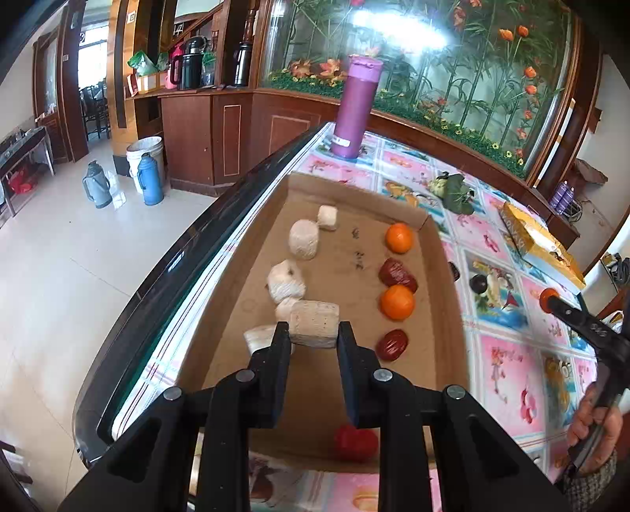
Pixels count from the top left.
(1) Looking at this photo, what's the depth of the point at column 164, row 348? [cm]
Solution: 16.4 cm
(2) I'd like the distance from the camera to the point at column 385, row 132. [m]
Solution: 1.137 m
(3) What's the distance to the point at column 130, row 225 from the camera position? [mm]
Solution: 1232 mm
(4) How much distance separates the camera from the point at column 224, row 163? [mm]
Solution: 1395 mm
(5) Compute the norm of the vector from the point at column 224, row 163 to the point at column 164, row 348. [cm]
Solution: 150.0 cm
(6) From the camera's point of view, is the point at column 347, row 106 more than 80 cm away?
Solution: No
